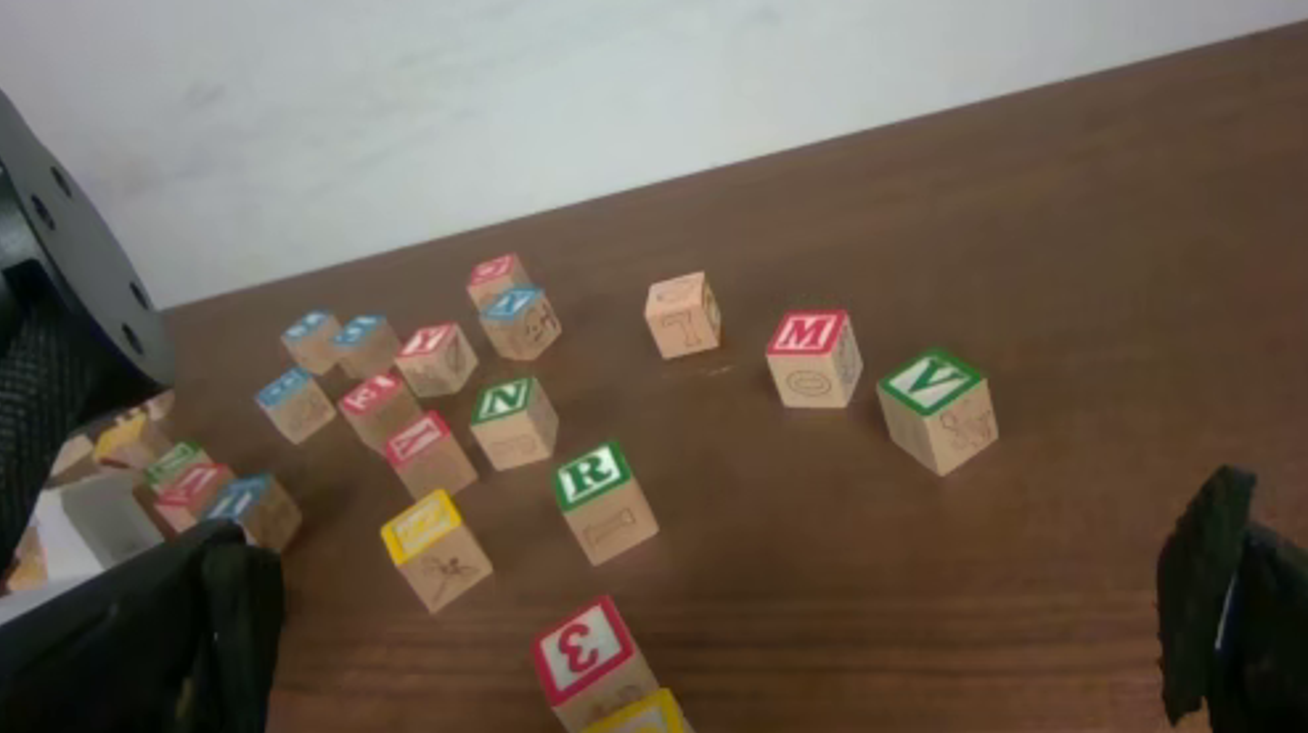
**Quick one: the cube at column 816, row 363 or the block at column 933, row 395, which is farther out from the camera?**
cube

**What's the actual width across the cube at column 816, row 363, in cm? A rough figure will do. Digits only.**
4

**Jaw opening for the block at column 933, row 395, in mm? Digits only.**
41

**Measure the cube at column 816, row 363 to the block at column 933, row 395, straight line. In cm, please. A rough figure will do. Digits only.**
6

